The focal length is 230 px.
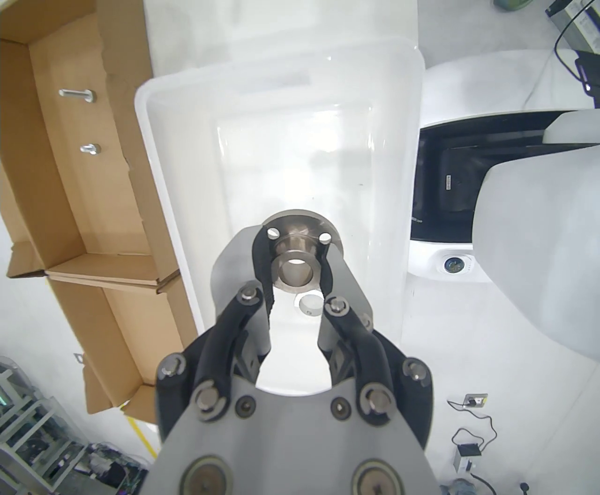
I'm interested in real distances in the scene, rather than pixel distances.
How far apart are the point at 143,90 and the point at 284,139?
0.426 ft

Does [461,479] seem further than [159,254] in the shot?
Yes

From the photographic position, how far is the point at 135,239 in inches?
12.83

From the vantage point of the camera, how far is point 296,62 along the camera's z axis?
0.677 feet

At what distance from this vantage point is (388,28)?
0.18 meters

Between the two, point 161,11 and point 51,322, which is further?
point 51,322

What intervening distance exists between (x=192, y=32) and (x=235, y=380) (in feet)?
1.03

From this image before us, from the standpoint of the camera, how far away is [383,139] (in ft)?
0.72

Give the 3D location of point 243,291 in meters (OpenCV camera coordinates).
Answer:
(-0.019, 0.016, 0.088)

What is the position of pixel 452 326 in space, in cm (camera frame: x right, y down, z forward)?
(75.8, 36.0, 103.2)

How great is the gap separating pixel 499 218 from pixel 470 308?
1.00 m

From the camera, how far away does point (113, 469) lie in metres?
2.67

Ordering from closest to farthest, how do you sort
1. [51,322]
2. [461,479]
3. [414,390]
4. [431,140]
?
1. [414,390]
2. [431,140]
3. [461,479]
4. [51,322]

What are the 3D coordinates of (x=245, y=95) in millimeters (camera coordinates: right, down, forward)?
(-49, -162, 229)

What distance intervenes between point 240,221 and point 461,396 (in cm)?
159.6

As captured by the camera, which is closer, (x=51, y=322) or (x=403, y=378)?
(x=403, y=378)

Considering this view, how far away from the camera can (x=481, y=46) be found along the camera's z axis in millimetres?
629

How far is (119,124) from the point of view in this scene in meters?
0.20

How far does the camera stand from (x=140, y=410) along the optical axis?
0.43 metres

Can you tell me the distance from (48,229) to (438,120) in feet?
2.51

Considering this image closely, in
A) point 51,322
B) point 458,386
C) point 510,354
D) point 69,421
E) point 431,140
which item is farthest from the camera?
point 69,421

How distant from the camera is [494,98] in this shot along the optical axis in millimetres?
432

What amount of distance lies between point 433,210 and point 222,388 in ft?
2.35
